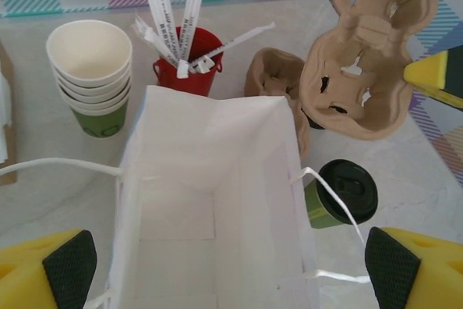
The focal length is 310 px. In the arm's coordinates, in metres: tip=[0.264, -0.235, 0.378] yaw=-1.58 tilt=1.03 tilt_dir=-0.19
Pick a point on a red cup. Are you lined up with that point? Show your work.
Red cup: pixel (198, 83)
Where the gripper would land if lowered vertically: (149, 299)
Gap right in the image ≈ 0.029 m
Gap up in the image ≈ 0.276 m
Image right, in the arm's axes = (cos(yaw), sin(yaw)) = (cos(-1.58), sin(-1.58)) = (-0.009, -1.000)
Image up, in the arm's axes = (-sin(yaw), cos(yaw)) = (1.000, -0.009)
Move = gap right × image right + gap up × image up = 0.029 × (-0.009, -1.000) + 0.276 × (1.000, -0.009) = (0.276, -0.031) m
New position = tip + move = (0.264, -0.235) + (0.276, -0.031) = (0.540, -0.266) m
Distance to move = √(0.276² + (-0.031)²) = 0.278 m
Lined up (within 0.02 m)? 0.278 ≥ 0.02, so no
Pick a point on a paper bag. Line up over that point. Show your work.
Paper bag: pixel (213, 239)
Where the gripper would land if lowered vertically: (149, 299)
Gap right in the image ≈ 0.082 m
Gap up in the image ≈ 0.078 m
Image right, in the arm's axes = (cos(yaw), sin(yaw)) = (cos(-1.58), sin(-1.58)) = (-0.009, -1.000)
Image up, in the arm's axes = (-sin(yaw), cos(yaw)) = (1.000, -0.009)
Move = gap right × image right + gap up × image up = 0.082 × (-0.009, -1.000) + 0.078 × (1.000, -0.009) = (0.077, -0.083) m
New position = tip + move = (0.264, -0.235) + (0.077, -0.083) = (0.341, -0.318) m
Distance to move = √(0.077² + (-0.083)²) = 0.113 m
Lined up already (within 0.02 m)? 0.113 ≥ 0.02, so no
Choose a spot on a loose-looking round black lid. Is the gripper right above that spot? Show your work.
Loose-looking round black lid: pixel (351, 182)
Where the gripper would land if lowered vertically: (149, 299)
Gap right in the image ≈ 0.238 m
Gap up in the image ≈ 0.134 m
Image right, in the arm's axes = (cos(yaw), sin(yaw)) = (cos(-1.58), sin(-1.58)) = (-0.009, -1.000)
Image up, in the arm's axes = (-sin(yaw), cos(yaw)) = (1.000, -0.009)
Move = gap right × image right + gap up × image up = 0.238 × (-0.009, -1.000) + 0.134 × (1.000, -0.009) = (0.132, -0.239) m
New position = tip + move = (0.264, -0.235) + (0.132, -0.239) = (0.396, -0.474) m
Distance to move = √(0.132² + (-0.239)²) = 0.273 m
Lined up (within 0.02 m)? 0.273 ≥ 0.02, so no
